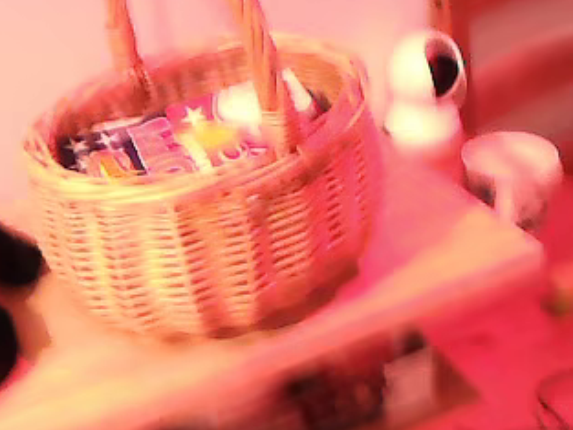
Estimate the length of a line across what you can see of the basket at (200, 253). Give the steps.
True size ≈ 19.4 cm
Opposite edges: (81, 86), (382, 157)
Apparent size = √((382 - 81)² + (157 - 86)²) = 309 px
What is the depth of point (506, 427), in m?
0.616
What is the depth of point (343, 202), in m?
0.473
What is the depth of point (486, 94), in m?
1.045
